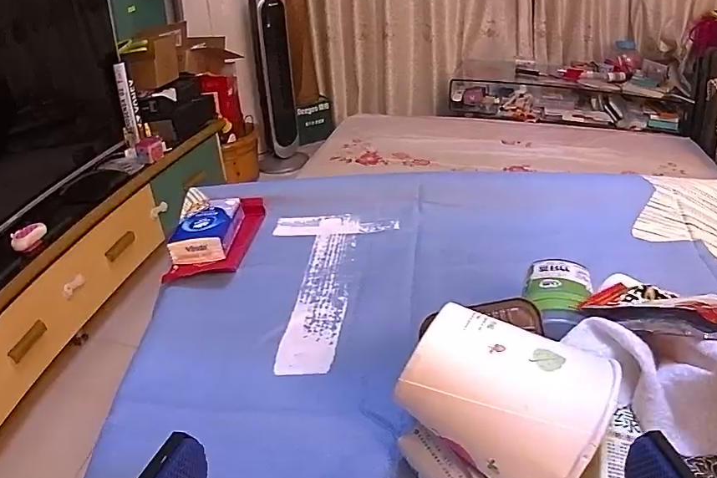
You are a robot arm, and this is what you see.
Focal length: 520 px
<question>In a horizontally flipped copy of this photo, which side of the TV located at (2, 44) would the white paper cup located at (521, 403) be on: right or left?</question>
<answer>left</answer>
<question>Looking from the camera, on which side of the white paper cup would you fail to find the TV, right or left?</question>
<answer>right</answer>
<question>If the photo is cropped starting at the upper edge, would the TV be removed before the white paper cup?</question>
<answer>yes</answer>
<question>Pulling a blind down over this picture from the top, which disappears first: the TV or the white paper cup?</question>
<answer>the TV</answer>
